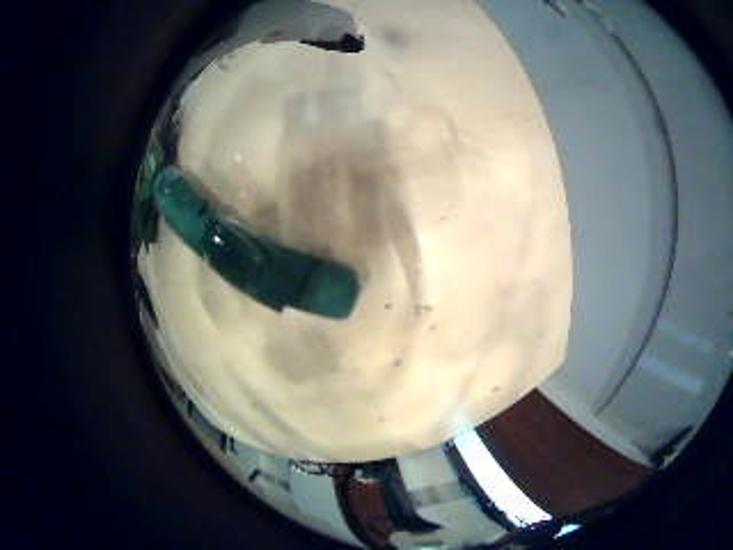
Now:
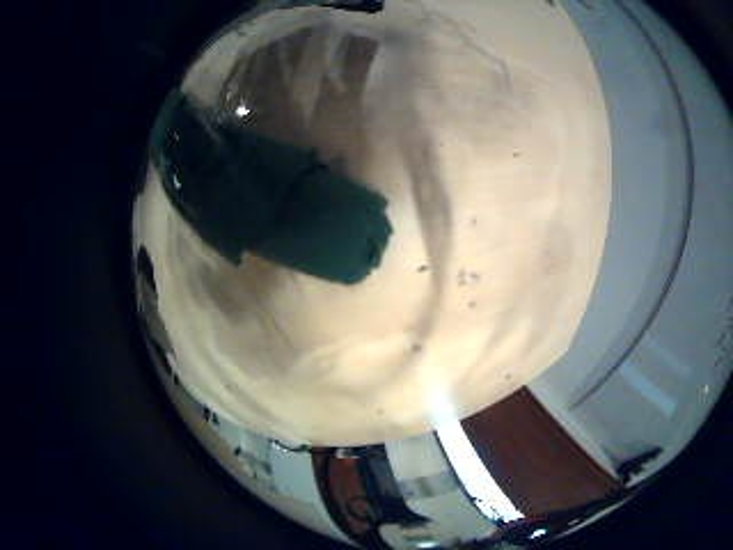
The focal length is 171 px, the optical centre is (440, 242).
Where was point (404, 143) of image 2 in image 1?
[361, 233]
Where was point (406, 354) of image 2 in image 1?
[390, 365]
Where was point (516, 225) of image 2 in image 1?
[454, 267]
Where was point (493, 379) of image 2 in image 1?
[479, 389]
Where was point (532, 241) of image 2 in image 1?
[473, 275]
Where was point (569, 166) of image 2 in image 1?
[501, 207]
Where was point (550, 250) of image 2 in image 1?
[497, 278]
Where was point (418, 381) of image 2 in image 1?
[405, 389]
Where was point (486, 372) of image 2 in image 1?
[468, 383]
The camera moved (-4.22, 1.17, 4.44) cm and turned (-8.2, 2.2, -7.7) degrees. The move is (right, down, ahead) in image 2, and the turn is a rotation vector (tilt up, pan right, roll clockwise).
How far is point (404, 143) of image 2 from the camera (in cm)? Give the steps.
In image 1: (361, 233)
Lens distortion: too large to triangulate
Depth ≈ 6.5 cm
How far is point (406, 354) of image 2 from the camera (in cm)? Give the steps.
In image 1: (390, 365)
Lens distortion: too large to triangulate
Depth ≈ 10.0 cm
